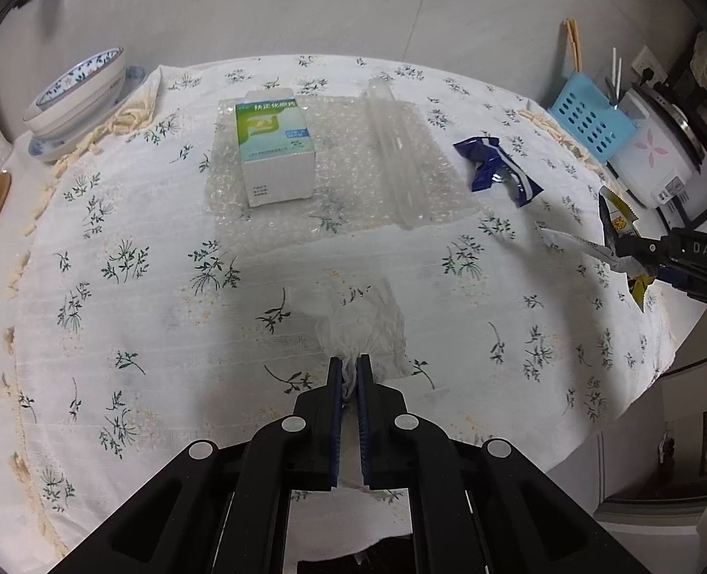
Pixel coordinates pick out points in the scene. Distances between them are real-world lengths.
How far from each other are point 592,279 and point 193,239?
15.86 inches

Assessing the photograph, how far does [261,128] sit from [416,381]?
201 millimetres

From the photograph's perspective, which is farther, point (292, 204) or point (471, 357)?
point (292, 204)

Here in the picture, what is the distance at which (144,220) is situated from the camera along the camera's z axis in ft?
0.637

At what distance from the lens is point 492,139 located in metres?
0.292

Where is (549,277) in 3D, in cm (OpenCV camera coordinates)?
(19.1, -1.1, 24.5)

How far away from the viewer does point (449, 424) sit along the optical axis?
17.5 cm

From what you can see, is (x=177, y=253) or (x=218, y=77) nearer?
(x=177, y=253)

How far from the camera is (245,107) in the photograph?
0.614 feet

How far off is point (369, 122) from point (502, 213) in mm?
167

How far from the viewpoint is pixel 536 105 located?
400 millimetres

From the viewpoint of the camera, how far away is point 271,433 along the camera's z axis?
0.214 ft

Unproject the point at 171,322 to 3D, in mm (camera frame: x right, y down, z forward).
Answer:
(-121, 23, 170)

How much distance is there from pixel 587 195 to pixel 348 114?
1.205 ft

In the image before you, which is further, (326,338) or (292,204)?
(292,204)

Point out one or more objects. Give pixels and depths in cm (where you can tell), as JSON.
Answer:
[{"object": "crumpled white tissue", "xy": [362, 325], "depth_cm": 15.6}, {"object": "clear plastic tube", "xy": [396, 149]}, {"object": "flowered tablecloth", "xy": [133, 279], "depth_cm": 17.5}]

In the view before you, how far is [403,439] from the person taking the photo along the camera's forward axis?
66mm

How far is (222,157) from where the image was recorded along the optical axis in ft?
0.758
